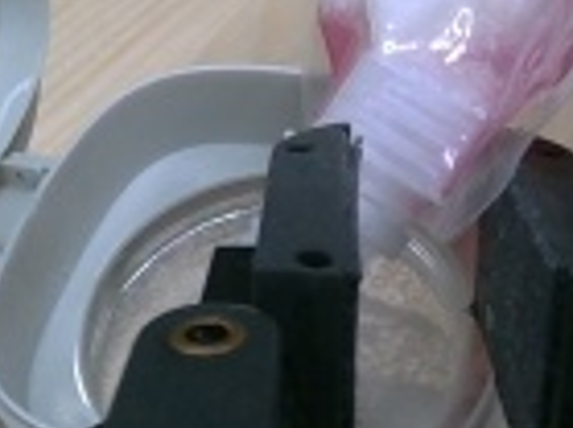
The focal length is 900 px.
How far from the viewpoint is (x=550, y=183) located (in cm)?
9.9

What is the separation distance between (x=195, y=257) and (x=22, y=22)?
49mm

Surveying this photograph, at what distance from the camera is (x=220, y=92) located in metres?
0.156

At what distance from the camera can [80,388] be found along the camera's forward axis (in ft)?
0.451

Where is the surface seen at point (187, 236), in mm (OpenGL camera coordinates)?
(-17, -4, -161)

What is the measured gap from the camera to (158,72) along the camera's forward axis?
317 millimetres

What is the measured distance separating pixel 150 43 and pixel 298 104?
0.613 feet

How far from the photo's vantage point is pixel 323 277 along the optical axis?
7.9 cm

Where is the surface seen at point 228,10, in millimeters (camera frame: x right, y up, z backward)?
(-21, 76, -335)

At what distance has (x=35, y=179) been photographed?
0.145 m

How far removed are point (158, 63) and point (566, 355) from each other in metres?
0.256

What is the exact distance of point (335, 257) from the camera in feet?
0.268

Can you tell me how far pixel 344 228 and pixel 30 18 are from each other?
0.087 meters

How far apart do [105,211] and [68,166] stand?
0.045ft

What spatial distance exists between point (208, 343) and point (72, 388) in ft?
0.215

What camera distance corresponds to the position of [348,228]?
8.7 centimetres

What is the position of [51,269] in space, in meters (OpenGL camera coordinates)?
(-0.036, -0.009, -0.142)

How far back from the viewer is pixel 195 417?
6.7 centimetres
